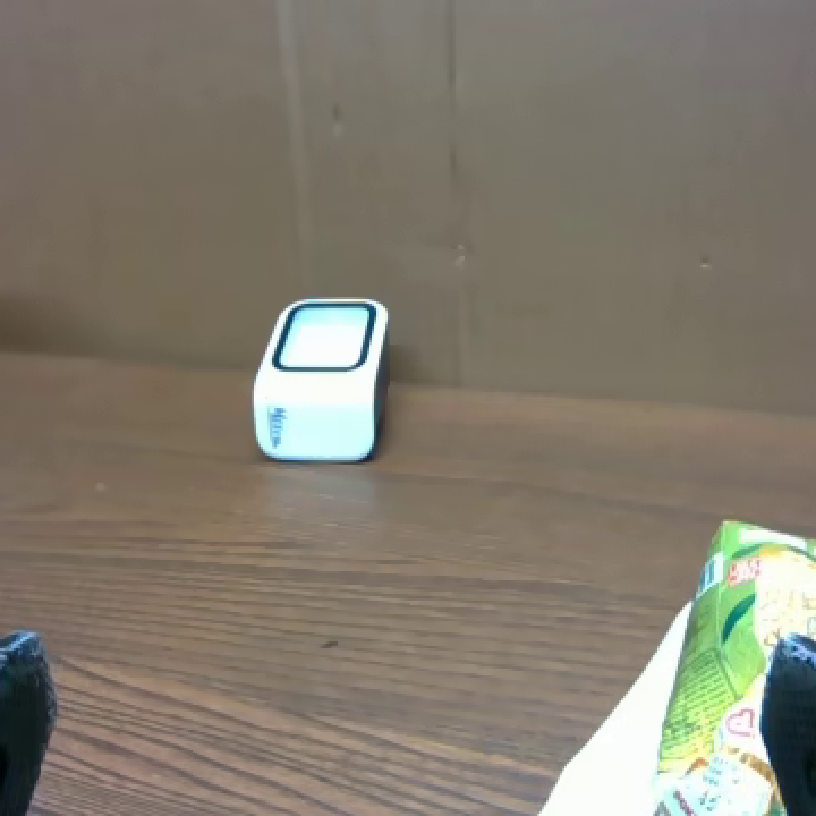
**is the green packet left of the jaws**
no

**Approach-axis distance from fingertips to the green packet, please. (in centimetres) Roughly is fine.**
14

